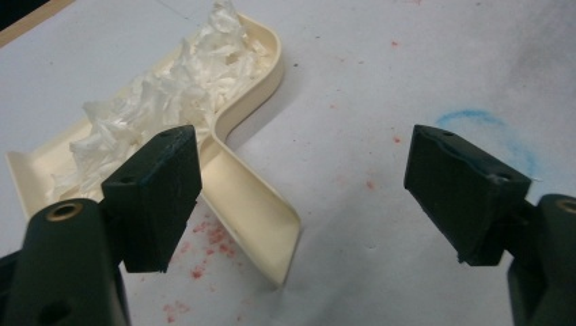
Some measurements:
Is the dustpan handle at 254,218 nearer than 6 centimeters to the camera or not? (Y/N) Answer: N
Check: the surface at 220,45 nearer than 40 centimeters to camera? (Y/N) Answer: Y
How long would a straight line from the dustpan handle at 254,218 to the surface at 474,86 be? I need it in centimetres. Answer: ~13.6 centimeters
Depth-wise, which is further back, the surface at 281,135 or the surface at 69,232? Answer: The surface at 281,135
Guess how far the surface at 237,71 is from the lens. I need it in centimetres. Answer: ~18.1 centimeters
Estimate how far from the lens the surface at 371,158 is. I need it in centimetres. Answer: ~14.9 centimeters
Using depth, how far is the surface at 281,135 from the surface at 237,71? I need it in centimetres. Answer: ~5.1 centimeters
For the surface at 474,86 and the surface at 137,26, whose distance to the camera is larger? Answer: The surface at 137,26
